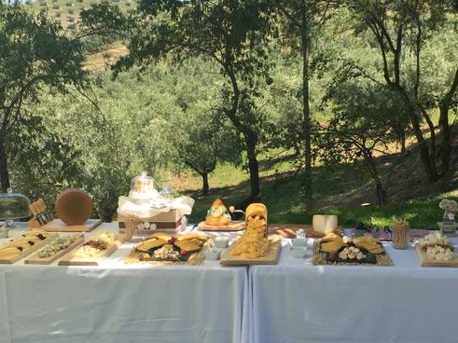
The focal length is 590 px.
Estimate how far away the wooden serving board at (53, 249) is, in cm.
304.9
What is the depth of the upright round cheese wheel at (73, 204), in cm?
355.3
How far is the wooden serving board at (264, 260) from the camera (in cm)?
281.2
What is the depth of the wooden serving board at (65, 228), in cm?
352.9
